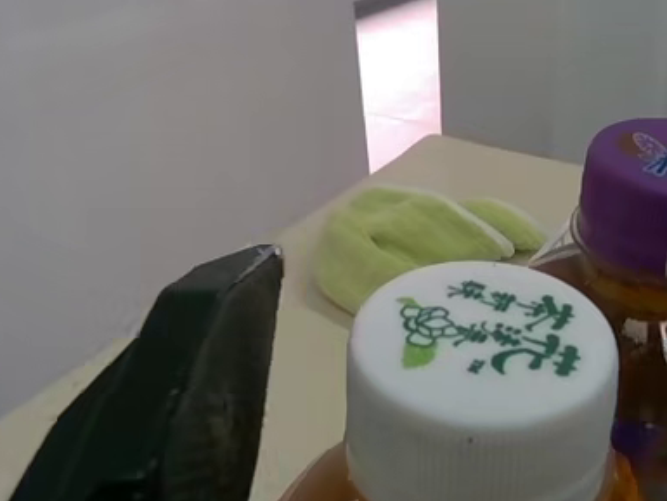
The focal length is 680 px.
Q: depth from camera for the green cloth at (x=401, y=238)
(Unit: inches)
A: 22.6 in
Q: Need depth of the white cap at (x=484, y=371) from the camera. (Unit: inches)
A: 2.8 in
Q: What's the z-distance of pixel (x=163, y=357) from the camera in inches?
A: 2.8 in
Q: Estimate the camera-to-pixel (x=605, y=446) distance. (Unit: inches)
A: 2.9 in
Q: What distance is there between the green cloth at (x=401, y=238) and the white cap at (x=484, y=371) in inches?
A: 19.9 in
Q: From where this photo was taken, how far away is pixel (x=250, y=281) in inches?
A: 3.5 in
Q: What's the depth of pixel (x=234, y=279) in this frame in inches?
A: 3.4 in
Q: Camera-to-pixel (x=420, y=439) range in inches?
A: 2.7 in
